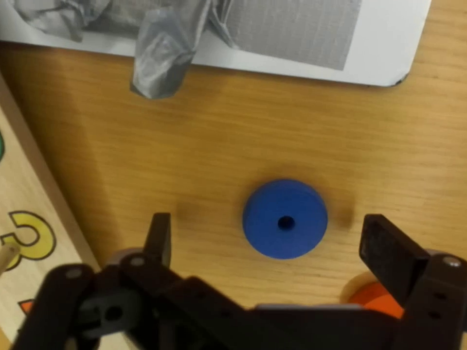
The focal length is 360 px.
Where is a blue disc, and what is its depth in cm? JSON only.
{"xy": [268, 234], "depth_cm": 15.8}
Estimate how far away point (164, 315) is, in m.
0.093
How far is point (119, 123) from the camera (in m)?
0.153
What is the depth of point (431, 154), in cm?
15.4
